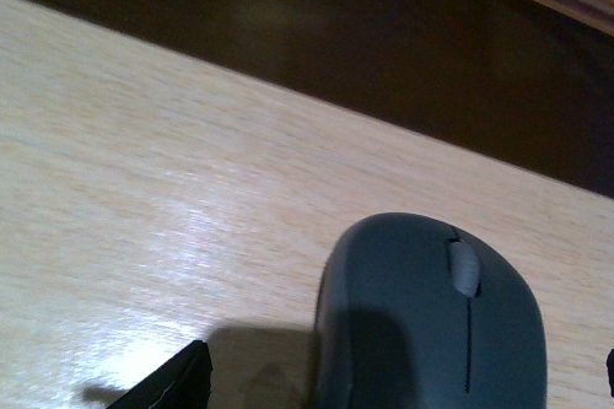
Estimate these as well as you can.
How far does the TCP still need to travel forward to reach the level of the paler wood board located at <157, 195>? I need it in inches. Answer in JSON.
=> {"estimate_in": 1.6}
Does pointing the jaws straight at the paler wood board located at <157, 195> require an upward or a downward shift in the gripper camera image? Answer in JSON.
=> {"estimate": "up"}
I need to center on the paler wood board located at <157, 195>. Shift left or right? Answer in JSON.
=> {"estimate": "left"}
